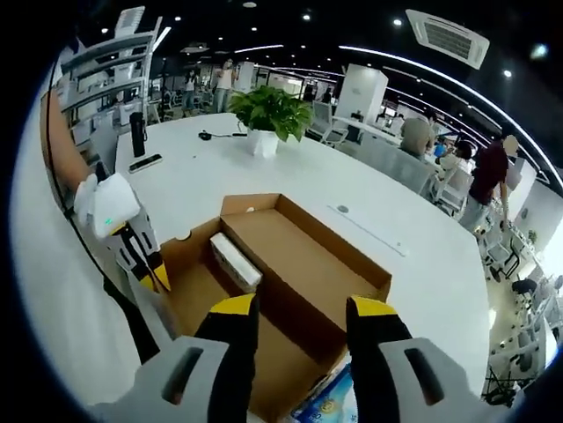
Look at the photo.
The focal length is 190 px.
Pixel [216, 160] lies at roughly 69 cm from the camera.
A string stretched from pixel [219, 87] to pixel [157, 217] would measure 551 cm.
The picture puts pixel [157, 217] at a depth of 39 cm.
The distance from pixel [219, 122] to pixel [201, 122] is 15 cm.
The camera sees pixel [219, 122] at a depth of 126 cm.
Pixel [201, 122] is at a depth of 121 cm.
